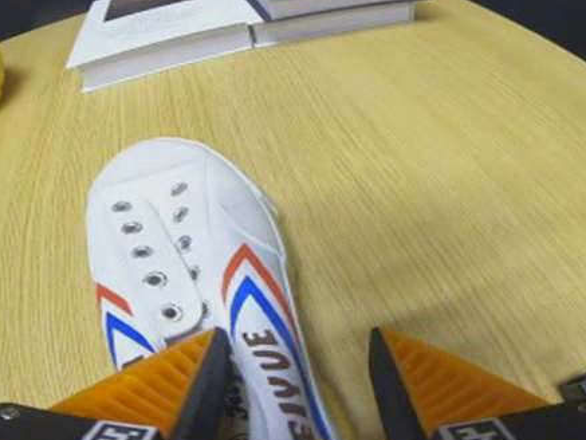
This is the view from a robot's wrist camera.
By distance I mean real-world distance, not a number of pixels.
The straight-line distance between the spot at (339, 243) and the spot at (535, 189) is 11 cm.
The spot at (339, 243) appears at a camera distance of 21 cm.
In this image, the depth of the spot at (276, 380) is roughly 12 cm.
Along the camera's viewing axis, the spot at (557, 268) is 18 cm out.
